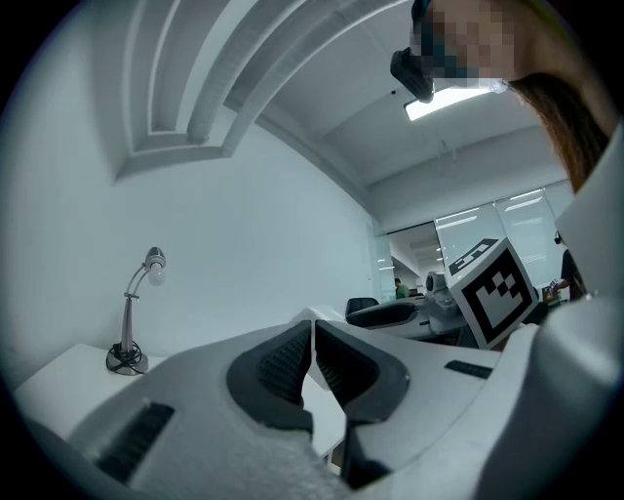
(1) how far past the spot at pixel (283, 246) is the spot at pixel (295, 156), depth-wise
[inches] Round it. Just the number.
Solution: 12
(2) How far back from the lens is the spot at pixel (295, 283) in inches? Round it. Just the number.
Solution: 38
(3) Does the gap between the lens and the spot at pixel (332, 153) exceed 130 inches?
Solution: no
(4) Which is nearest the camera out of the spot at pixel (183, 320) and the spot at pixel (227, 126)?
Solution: spot at pixel (183, 320)
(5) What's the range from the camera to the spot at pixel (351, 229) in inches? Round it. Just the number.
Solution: 66
